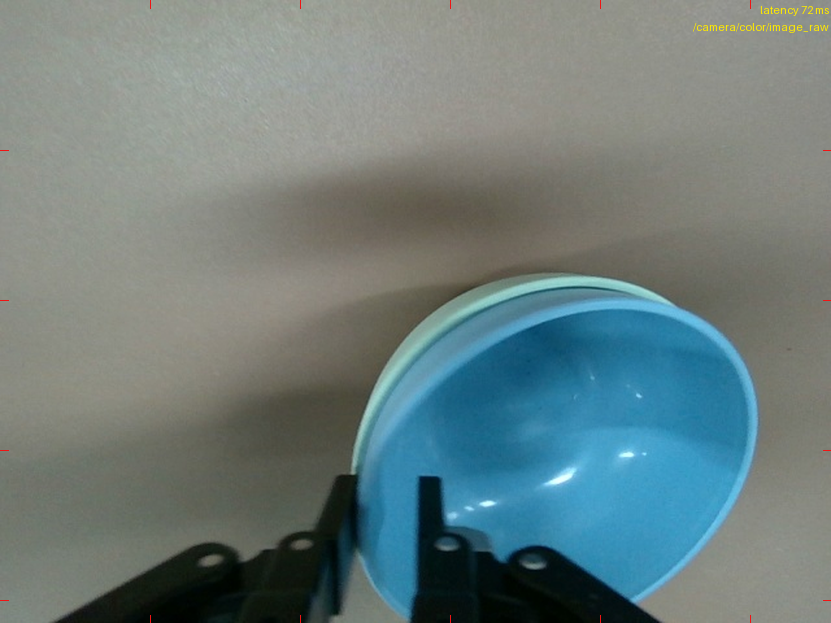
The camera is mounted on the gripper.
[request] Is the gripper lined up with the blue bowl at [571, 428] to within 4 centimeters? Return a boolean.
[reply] False
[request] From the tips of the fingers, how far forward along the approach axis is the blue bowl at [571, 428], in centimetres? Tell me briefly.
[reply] 5.4 centimeters more.
